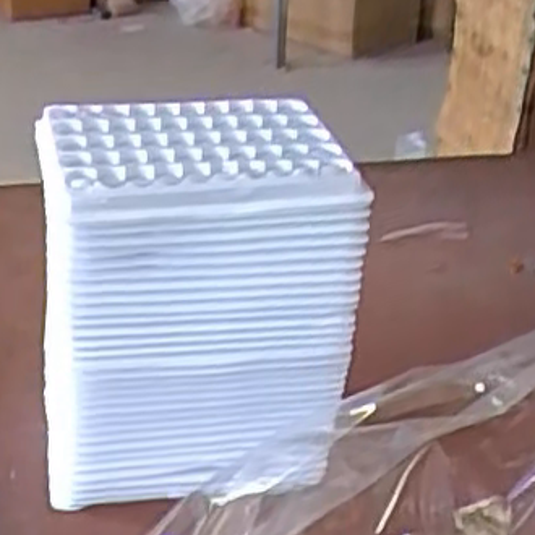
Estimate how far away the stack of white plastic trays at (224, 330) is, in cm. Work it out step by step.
Endpoints: (219, 100), (219, 496)
True span ≈ 18.3 cm
Span in the image = 496 − 100 = 396 px
Focal length ≈ 1050 px
Distance = focal length × true span ÷ span in the image = 1050 × 18.3 ÷ 396 = 48.5 cm
